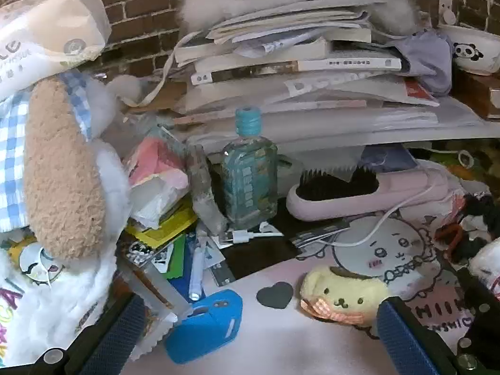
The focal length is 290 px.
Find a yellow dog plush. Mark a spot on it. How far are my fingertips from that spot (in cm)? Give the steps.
Where the fingertips would meet: at (257, 291), depth ≈ 13.1 cm
Yellow dog plush: at (341, 295), depth ≈ 19.3 cm
Ahead = object depth - fingertip depth = 19.3 - 13.1 = 6.2 cm
Right of the fingertips ≈ 5.8 cm
Down from the fingertips ≈ 2.1 cm
Total distance = sqrt(ahead^2 + right^2 + down^2) = sqrt(6.2^2 + 5.8^2 + 2.1^2) = 8.7 cm
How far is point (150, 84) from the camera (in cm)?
39.0
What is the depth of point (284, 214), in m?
0.293
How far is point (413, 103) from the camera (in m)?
0.280
